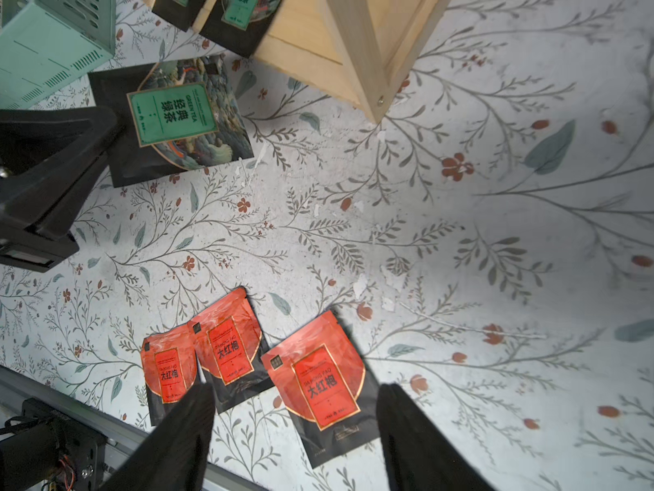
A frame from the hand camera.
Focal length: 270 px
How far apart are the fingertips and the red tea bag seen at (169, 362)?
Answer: about 25.1 centimeters
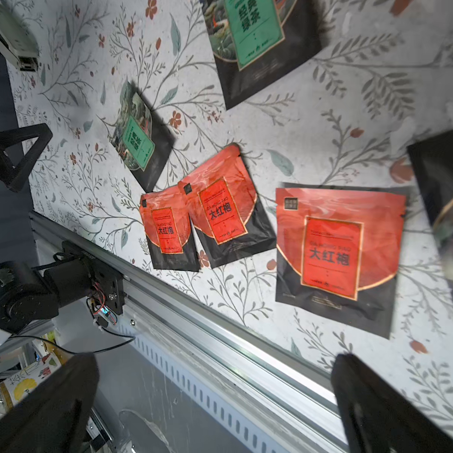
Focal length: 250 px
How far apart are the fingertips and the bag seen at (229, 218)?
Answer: about 13.9 centimeters
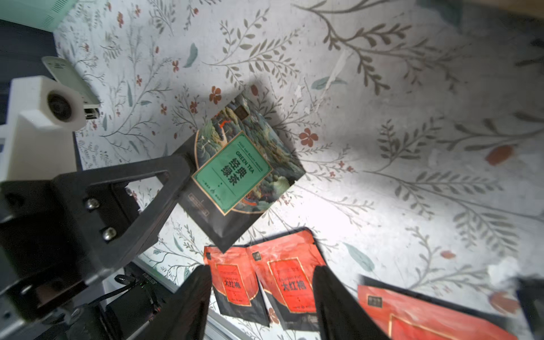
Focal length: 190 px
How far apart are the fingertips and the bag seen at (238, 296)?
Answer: about 16.7 centimeters
